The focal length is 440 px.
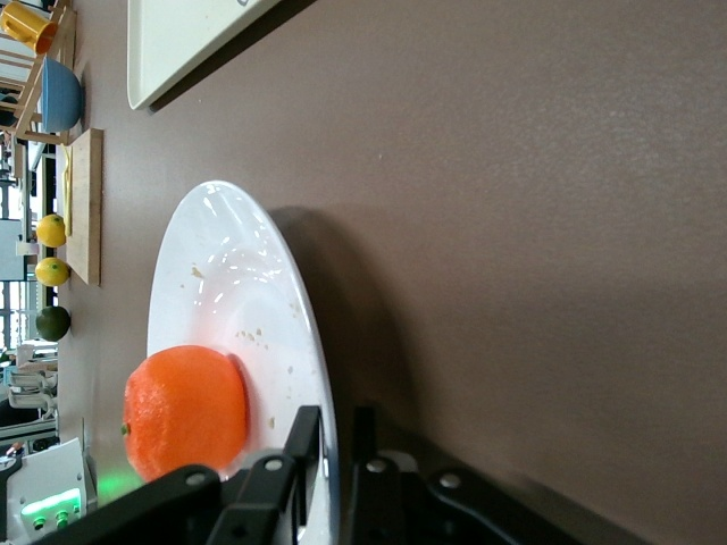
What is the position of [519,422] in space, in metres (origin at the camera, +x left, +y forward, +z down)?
(-0.043, 0.122, 0.042)

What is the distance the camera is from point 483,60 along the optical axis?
0.430 ft

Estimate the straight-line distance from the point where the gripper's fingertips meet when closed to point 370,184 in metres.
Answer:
0.10

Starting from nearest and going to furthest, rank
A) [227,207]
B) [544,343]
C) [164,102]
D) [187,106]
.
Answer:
[544,343]
[227,207]
[187,106]
[164,102]

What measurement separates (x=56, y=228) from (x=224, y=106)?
2.870 feet

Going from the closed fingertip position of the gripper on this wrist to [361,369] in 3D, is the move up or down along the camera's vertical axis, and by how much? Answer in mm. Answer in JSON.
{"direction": "up", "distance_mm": 22}

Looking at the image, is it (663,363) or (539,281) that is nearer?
(663,363)

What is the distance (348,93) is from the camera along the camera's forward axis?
18.3cm

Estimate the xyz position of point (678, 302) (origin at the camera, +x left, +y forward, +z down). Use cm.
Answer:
(-6.7, 9.3, 0.6)

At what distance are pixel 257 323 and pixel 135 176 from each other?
13.46 inches

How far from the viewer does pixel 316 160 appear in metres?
0.20

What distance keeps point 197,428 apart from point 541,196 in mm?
195

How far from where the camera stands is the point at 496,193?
128mm

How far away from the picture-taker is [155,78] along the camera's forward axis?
15.69 inches

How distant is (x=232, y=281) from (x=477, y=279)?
158mm

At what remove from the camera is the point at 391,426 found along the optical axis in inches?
6.41

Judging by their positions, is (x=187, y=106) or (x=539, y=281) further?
(x=187, y=106)

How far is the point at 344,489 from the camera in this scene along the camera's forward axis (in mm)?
180

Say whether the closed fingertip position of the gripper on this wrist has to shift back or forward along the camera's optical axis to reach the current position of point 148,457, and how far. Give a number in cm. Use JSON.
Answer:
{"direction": "forward", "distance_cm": 5.2}

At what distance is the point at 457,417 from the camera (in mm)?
140

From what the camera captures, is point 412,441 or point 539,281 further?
point 412,441

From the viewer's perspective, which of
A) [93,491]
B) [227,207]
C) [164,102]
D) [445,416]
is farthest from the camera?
[93,491]

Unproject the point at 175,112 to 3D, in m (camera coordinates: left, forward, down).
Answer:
(0.161, 0.368, -0.136)

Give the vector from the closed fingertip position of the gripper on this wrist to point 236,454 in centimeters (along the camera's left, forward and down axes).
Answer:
(6.1, 7.7, 4.0)

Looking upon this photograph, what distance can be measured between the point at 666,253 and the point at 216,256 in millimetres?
212

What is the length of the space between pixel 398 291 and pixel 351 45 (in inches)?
4.11

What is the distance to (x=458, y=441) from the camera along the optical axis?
0.14 meters
